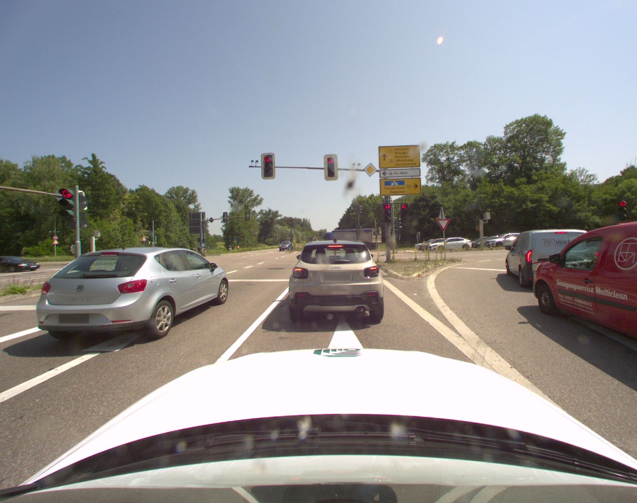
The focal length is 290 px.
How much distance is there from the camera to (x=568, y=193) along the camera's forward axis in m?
43.4

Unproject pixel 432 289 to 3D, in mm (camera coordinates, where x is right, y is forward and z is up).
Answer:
(3473, 8555, -1126)

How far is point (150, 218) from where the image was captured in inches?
3175

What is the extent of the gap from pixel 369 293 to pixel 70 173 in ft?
297

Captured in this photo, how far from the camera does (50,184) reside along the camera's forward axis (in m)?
60.8

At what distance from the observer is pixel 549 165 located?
5185 cm

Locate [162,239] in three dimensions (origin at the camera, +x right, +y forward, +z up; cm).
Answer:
(-4155, 7925, 328)

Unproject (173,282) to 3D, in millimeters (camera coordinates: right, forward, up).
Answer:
(-2490, 5149, -524)

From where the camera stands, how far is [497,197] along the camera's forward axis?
1806 inches

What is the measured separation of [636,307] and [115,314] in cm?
688

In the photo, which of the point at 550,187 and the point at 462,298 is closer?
the point at 462,298

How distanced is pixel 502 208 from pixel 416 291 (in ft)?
153

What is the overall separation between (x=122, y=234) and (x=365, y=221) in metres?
49.6

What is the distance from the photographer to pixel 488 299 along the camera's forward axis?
7056 millimetres

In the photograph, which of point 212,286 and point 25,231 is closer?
point 212,286

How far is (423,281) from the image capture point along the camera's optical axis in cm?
1007

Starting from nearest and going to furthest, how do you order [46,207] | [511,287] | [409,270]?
[511,287] → [409,270] → [46,207]

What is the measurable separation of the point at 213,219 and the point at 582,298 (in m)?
42.8

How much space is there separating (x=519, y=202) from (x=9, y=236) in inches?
4095

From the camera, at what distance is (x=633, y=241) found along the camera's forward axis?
3584 millimetres

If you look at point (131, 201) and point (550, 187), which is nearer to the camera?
point (550, 187)

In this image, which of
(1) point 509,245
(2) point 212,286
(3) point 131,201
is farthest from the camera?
(3) point 131,201

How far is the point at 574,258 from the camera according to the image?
5.01 m
